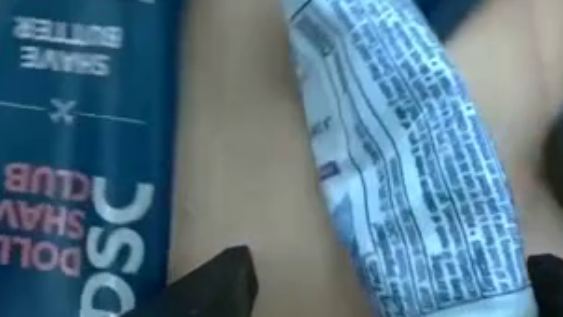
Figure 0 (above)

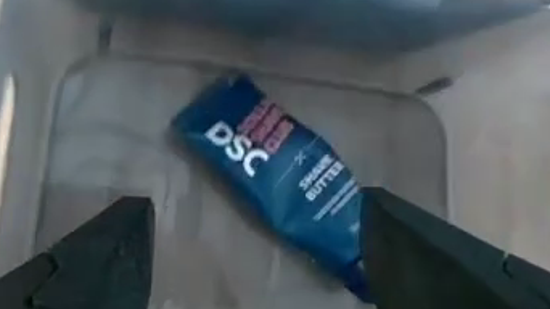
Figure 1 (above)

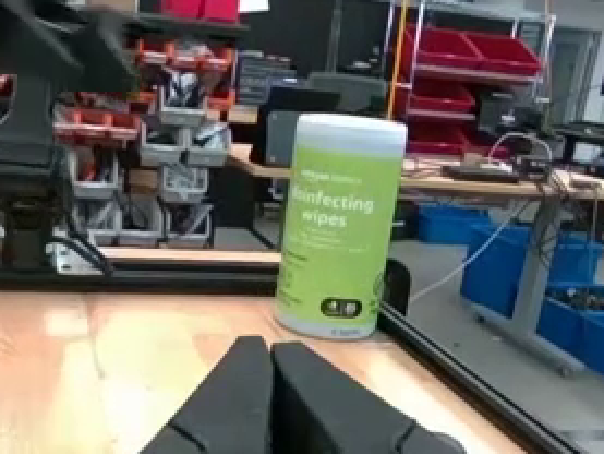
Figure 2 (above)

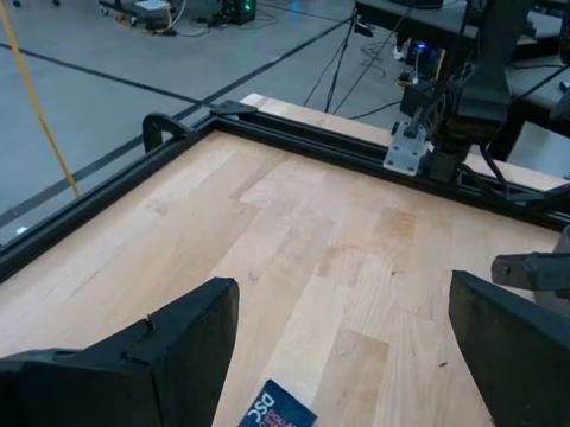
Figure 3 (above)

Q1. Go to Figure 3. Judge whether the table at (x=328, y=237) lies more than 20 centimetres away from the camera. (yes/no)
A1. yes

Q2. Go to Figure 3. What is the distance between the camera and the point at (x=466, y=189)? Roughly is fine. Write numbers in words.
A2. fifty-four centimetres

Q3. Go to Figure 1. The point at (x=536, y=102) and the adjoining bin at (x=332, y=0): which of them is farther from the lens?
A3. the point at (x=536, y=102)

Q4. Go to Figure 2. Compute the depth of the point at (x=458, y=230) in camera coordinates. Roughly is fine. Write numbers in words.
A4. three hundred seventy-seven centimetres

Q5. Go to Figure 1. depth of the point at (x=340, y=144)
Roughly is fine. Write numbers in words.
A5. twenty-three centimetres

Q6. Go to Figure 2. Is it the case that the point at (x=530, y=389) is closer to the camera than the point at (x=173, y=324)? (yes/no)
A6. no

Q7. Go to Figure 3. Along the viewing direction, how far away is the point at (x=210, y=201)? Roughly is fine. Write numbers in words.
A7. forty-nine centimetres

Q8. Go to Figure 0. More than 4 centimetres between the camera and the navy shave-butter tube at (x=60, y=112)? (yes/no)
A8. yes

